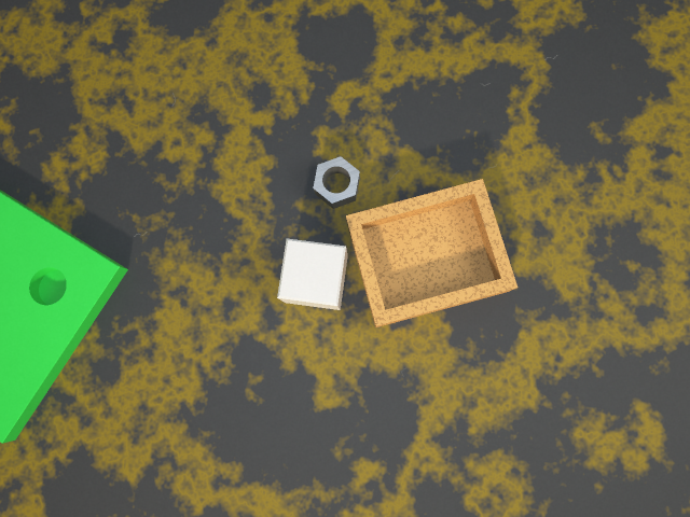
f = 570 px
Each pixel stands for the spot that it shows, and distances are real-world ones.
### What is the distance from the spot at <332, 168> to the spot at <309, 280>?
0.076 meters

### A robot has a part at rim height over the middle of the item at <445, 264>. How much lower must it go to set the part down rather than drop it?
0.015 meters

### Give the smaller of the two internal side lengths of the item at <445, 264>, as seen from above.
0.051 meters

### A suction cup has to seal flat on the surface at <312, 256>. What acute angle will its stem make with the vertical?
0°

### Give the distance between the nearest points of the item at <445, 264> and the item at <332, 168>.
0.012 meters

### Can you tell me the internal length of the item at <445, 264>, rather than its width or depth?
0.067 meters

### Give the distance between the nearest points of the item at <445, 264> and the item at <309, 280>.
0.005 meters

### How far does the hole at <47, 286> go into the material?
0.010 meters

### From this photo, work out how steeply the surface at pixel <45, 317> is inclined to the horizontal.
0°

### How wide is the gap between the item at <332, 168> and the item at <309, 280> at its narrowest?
0.028 meters

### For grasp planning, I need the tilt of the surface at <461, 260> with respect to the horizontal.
0°

